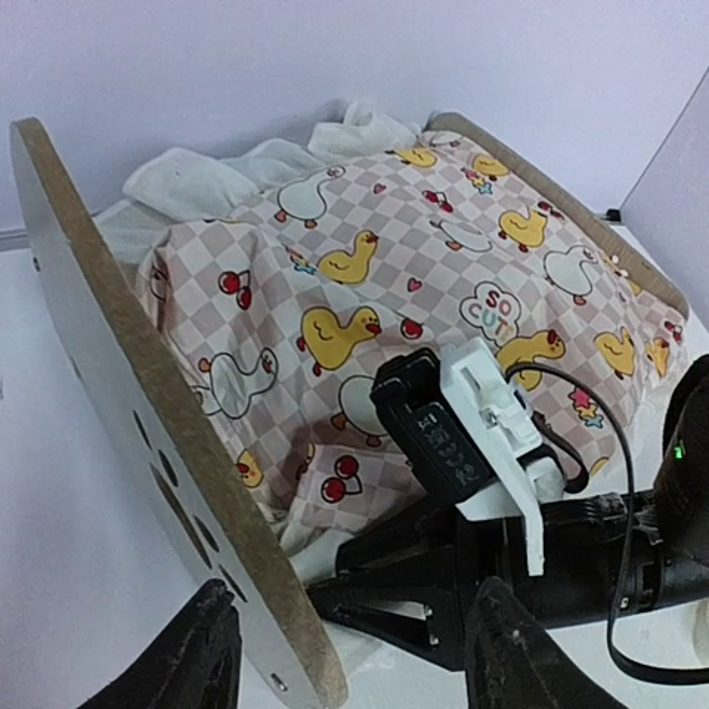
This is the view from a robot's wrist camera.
Is the wooden board at (163,436) right or left of the gripper's fingertips from this viewpoint?
A: right
B: left
B: left
Would going 30 mm forward take the gripper's fingertips beyond the wooden board at (163,436)?
A: Yes
B: No
B: No
